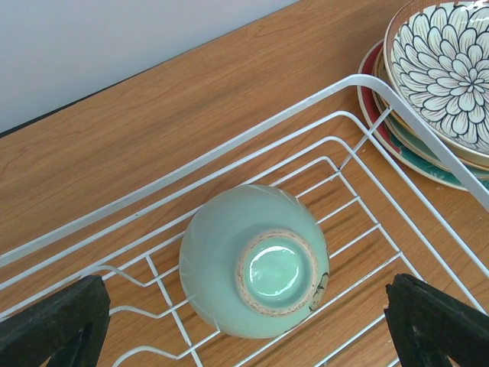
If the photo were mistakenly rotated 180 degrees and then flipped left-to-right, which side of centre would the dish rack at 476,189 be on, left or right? right
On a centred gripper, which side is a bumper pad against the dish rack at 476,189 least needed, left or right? left
